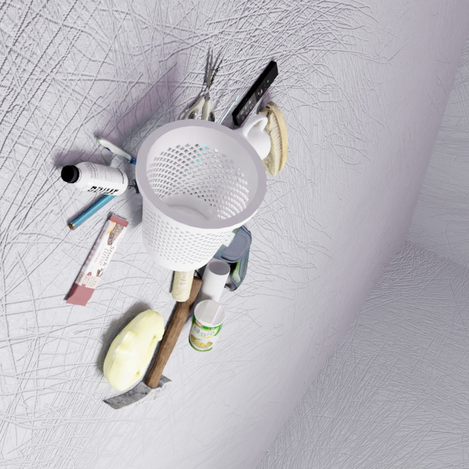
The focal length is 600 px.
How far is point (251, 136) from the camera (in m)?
1.11
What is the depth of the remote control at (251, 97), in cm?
117.5
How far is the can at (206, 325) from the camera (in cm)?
132.0
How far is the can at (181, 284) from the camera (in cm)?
123.0
